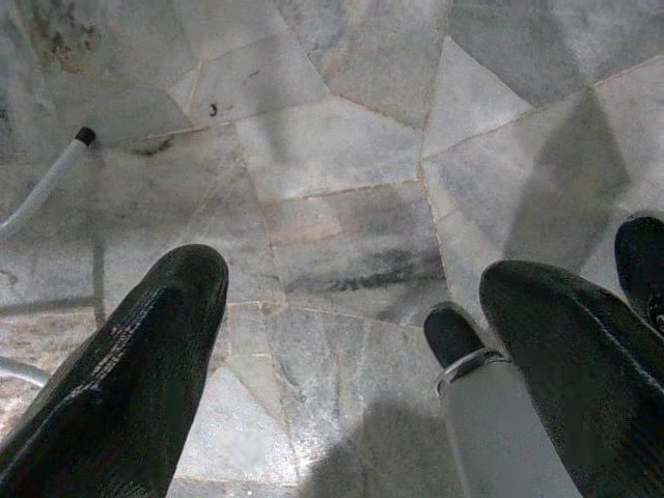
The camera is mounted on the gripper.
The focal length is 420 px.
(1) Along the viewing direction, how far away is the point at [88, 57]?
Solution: Estimated at 0.796 m.
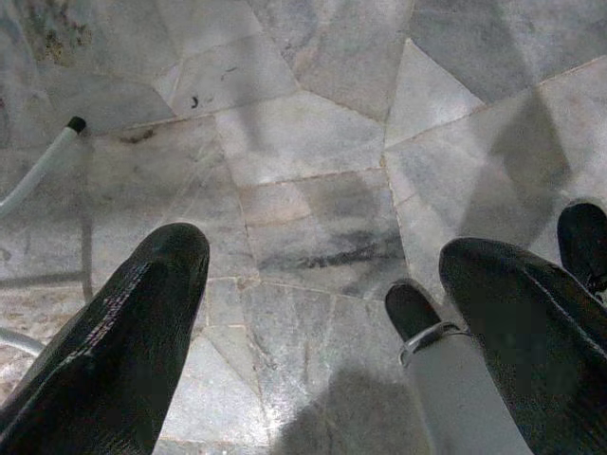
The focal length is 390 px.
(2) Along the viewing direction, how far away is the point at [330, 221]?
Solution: Estimated at 0.667 m.
